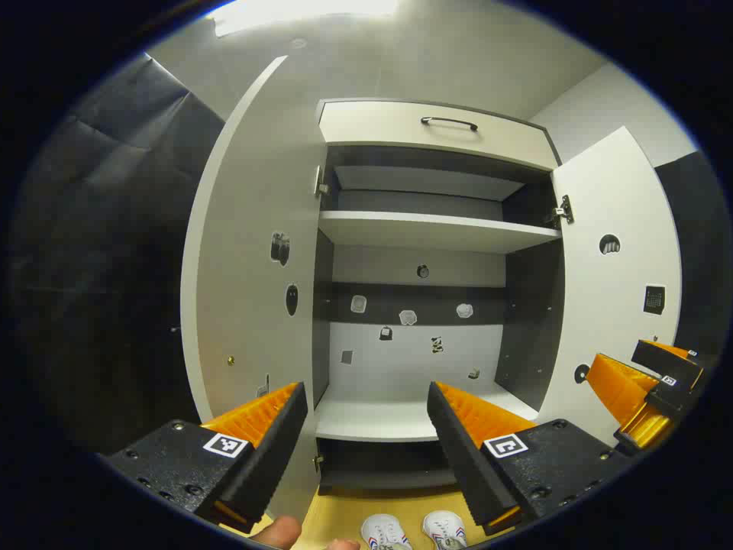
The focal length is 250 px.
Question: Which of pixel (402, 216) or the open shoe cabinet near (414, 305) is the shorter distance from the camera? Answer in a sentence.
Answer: It's pixel (402, 216).

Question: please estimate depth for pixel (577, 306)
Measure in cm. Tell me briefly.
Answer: About 28.1 centimeters.

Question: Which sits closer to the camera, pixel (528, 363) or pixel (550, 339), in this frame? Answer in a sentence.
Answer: I'd say pixel (550, 339).

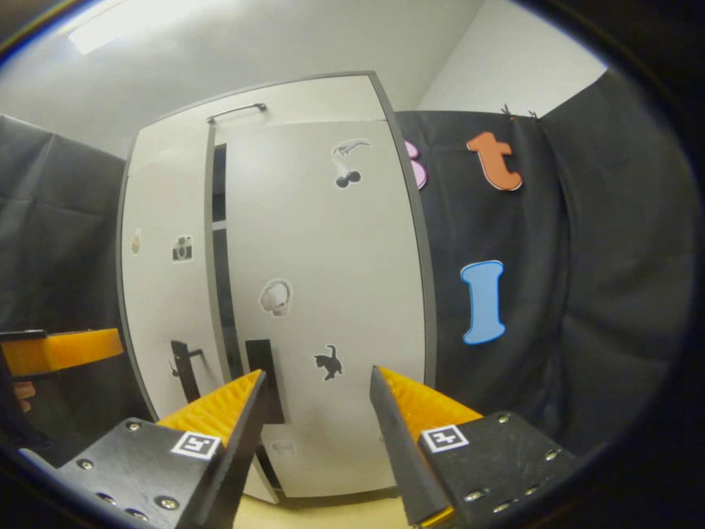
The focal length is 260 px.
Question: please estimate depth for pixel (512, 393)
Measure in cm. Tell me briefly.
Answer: About 64.8 centimeters.

